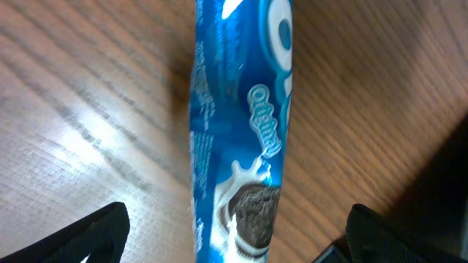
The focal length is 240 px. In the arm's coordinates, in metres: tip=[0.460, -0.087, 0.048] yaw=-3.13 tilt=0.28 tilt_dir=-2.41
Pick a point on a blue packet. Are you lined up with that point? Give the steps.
Blue packet: pixel (241, 83)
Spot straight below the gripper: (224, 191)
Gap right in the image ≈ 0.007 m
Gap up in the image ≈ 0.050 m
Image right, in the arm's axes = (cos(yaw), sin(yaw)) = (cos(-3.13), sin(-3.13)) = (-1.000, -0.012)
Image up, in the arm's axes = (-sin(yaw), cos(yaw)) = (0.012, -1.000)
Move = gap right * image right + gap up * image up = 0.007 * (-1.000, -0.012) + 0.050 * (0.012, -1.000) = (-0.006, -0.050) m
Target = tip + move = (0.460, -0.087) + (-0.006, -0.050) = (0.454, -0.137) m
Distance to move = sqrt((-0.006)^2 + (-0.050)^2) = 0.050 m
Lined up (within 0.02 m)? 0.050 >= 0.02, so no
